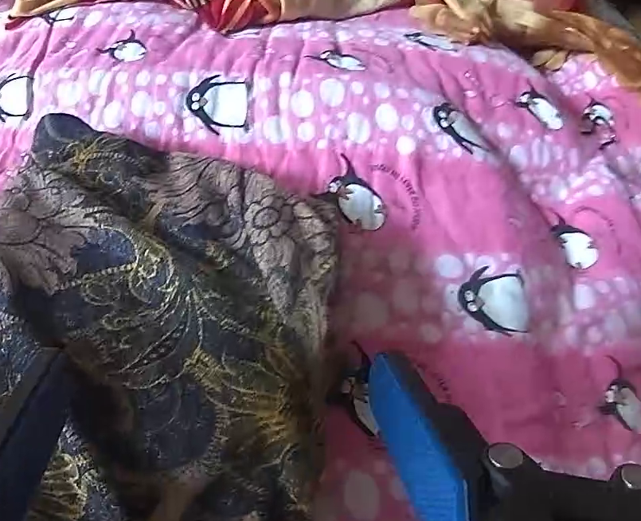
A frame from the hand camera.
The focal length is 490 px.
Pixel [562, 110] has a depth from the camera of 16.6 in.
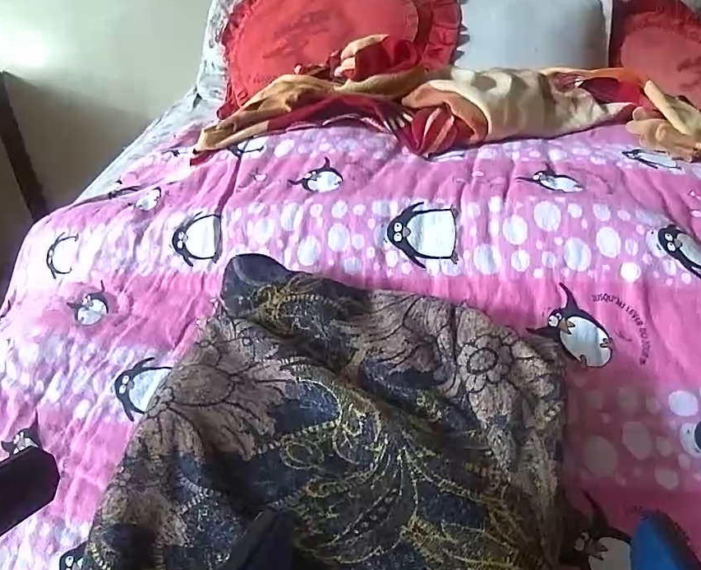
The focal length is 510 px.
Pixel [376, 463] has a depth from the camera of 8.6 in.
